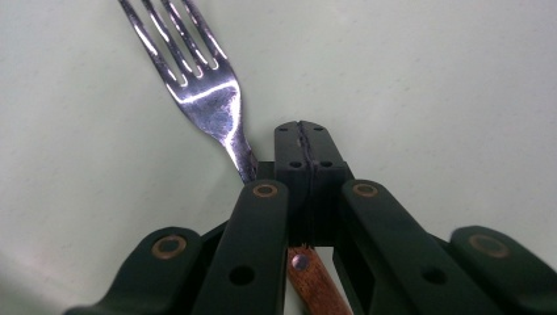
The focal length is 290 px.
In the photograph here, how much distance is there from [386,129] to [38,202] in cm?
13.4

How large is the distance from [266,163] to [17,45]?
0.099 metres

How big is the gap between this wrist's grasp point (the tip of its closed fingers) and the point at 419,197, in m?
0.050

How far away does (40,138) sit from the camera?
0.338 ft

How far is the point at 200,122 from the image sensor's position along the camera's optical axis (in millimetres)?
107

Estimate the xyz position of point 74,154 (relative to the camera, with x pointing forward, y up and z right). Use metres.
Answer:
(0.104, 0.001, -0.075)

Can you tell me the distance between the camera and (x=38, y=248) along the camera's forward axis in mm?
104

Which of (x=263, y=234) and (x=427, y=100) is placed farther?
(x=427, y=100)

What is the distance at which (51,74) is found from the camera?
10.3 cm

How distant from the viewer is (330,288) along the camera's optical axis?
0.095 meters

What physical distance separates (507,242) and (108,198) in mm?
121

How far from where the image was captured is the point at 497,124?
0.384 feet

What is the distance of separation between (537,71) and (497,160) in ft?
0.133

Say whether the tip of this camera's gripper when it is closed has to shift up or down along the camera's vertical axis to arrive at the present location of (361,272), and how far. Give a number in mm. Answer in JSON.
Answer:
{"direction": "down", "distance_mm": 25}

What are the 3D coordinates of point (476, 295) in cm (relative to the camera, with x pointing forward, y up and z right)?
(4.6, -2.3, 3.2)

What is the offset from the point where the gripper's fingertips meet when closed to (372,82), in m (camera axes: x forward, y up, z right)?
(0.001, 0.032, 0.027)

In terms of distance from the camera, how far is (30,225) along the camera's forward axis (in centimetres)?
10.4

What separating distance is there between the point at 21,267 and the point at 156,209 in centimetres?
5.2

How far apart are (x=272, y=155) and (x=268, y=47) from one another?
4.1cm

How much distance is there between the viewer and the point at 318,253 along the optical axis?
0.320ft

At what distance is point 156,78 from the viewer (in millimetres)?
106

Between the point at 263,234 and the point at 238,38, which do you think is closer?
the point at 263,234

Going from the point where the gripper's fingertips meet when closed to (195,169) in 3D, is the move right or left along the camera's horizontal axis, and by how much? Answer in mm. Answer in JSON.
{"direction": "left", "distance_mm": 41}

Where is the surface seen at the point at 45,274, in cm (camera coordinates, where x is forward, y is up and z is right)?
(10.4, -4.3, -8.6)
